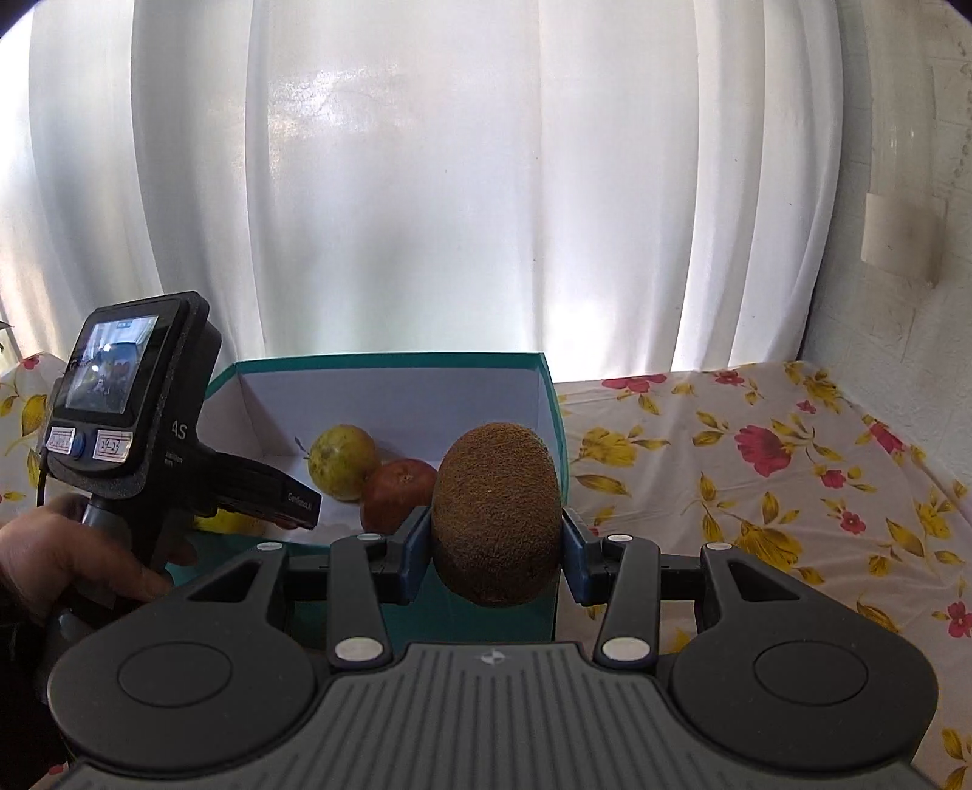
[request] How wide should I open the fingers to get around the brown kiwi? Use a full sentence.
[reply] To grasp the brown kiwi, the gripper must open about 34 millimetres.
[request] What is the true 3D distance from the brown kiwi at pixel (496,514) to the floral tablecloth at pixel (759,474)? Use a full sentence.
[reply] From the brown kiwi to the floral tablecloth it is 377 millimetres.
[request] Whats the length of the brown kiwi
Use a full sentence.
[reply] The longest measurement of the brown kiwi is around 49 millimetres.
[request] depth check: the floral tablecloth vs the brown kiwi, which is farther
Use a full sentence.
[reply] Given the floral tablecloth and the brown kiwi, the farther one from the lens is the floral tablecloth.
